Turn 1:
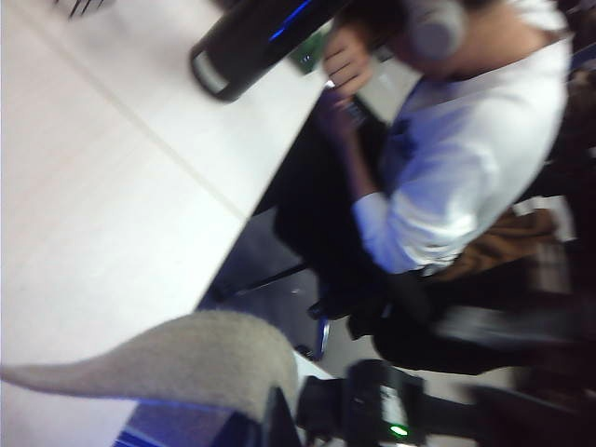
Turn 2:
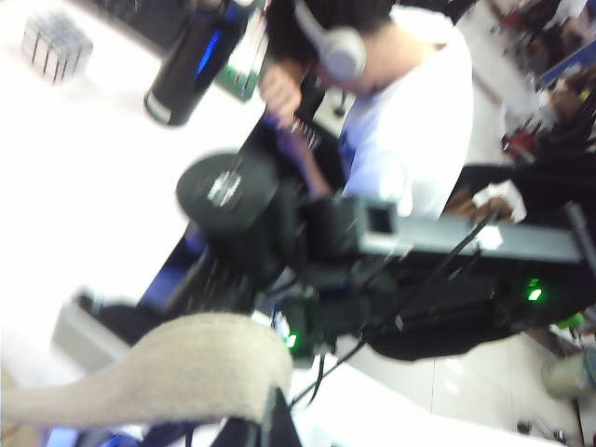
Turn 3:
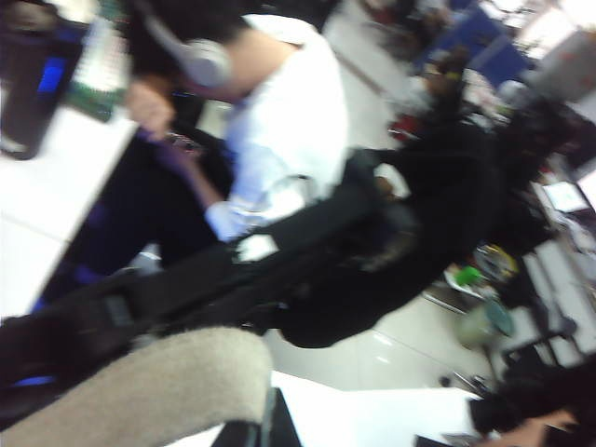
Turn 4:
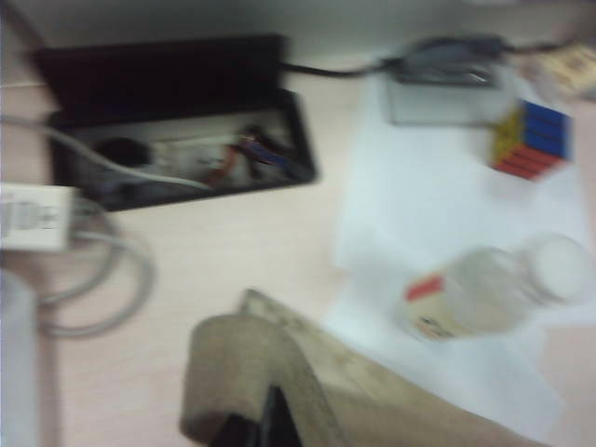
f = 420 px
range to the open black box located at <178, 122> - 18.1 inches
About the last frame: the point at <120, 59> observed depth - 14.7 inches
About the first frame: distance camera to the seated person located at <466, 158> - 25.9 inches
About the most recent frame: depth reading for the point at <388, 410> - 14.7 inches
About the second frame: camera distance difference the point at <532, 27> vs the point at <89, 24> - 172.1 inches
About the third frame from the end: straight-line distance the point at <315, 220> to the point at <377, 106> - 23.8 inches
